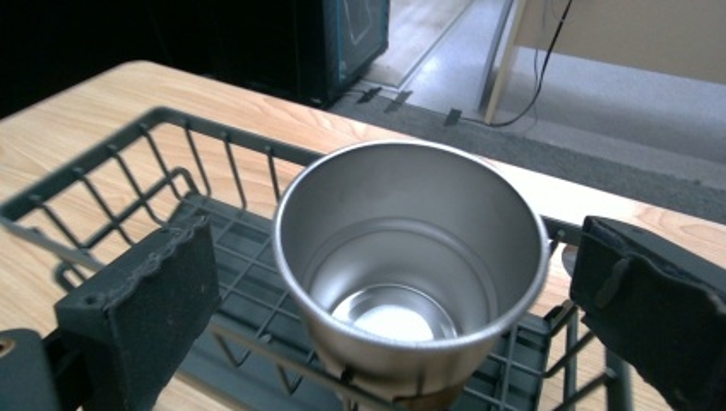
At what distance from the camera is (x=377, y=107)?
1666 mm

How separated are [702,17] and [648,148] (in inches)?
20.64

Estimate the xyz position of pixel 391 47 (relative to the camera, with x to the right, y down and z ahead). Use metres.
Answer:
(0.164, -0.895, 2.104)

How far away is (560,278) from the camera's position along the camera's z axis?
0.808 ft

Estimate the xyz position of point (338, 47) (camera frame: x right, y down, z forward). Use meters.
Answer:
(-0.095, -0.621, 1.461)

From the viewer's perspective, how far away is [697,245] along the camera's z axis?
267 millimetres

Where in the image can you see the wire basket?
(129, 180)

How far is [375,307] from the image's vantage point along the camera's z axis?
0.518 feet

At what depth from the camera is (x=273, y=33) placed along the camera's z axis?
51.30 inches

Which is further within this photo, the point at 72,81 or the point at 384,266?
the point at 72,81

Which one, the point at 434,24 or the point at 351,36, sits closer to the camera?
the point at 351,36

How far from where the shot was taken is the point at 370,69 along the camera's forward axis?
6.279 ft

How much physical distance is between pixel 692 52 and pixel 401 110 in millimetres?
985

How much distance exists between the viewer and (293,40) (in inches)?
51.43

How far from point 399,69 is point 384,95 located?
27.6 centimetres

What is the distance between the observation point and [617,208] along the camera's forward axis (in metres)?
0.293

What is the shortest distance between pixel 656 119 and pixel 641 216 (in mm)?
1741

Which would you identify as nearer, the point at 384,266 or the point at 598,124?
the point at 384,266
